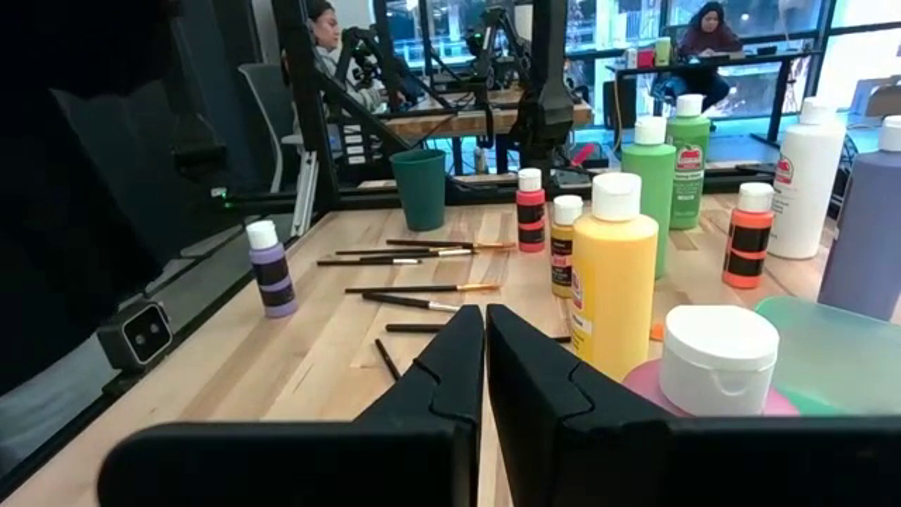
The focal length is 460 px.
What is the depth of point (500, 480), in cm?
27.8
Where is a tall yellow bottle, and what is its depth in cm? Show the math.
Location: (614, 237)
Edge pixels: (573, 273), (653, 279)
Apparent size = √((653 − 573)² + (279 − 273)²) = 80 px
Physical size ≈ 4.6 cm
Distance from the camera = focal length × physical size ÷ apparent size = 460 × 4.6 ÷ 80 = 26.4 cm
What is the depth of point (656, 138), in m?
0.431
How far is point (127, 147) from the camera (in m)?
2.254
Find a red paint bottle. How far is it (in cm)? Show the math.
Location: (530, 195)
Edge pixels: (530, 169), (530, 251)
Apparent size = 251 − 169 = 82 px
Physical size ≈ 10.1 cm
Distance from the camera = focal length × physical size ÷ apparent size = 460 × 10.1 ÷ 82 = 56.7 cm
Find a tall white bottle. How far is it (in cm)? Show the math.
Location: (814, 138)
Edge pixels: (786, 256), (823, 100)
Apparent size = √((823 − 786)² + (256 − 100)²) = 160 px
Physical size ≈ 16.0 cm
Distance from the camera = focal length × physical size ÷ apparent size = 460 × 16.0 ÷ 160 = 46.0 cm
